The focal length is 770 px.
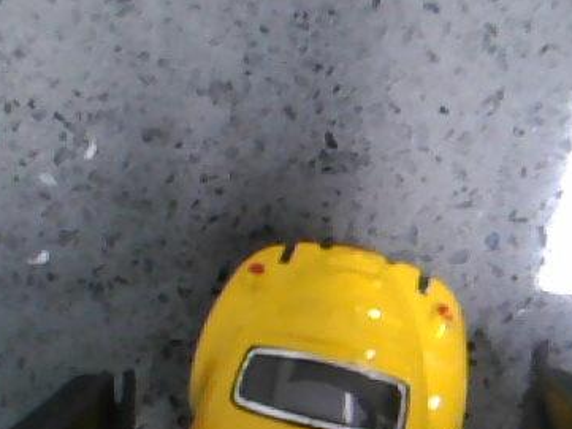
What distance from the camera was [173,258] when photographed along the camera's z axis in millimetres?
154

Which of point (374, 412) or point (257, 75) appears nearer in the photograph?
point (374, 412)

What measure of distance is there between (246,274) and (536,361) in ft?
0.186

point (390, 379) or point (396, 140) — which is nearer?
point (390, 379)

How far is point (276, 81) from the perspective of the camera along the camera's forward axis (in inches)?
5.87

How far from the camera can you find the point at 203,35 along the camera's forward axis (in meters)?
0.151

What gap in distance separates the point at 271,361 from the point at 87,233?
0.057 meters

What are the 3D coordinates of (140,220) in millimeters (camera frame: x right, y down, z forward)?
(-29, 1, 155)

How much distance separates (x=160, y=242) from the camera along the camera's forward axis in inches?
6.08

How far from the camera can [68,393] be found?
0.335 ft

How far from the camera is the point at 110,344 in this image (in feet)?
0.515

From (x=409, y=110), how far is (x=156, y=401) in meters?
0.076

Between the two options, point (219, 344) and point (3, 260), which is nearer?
point (219, 344)

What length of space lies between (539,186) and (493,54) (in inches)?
1.00

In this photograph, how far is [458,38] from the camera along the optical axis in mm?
143

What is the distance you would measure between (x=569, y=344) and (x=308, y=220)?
0.054 m

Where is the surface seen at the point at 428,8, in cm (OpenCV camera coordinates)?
(2.6, -3.8, 14.4)

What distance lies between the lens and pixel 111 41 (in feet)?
0.507

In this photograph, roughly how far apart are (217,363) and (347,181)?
0.044 meters

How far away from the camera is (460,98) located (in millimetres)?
143

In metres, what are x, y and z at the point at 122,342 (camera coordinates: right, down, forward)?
(-0.033, 0.026, 0.156)
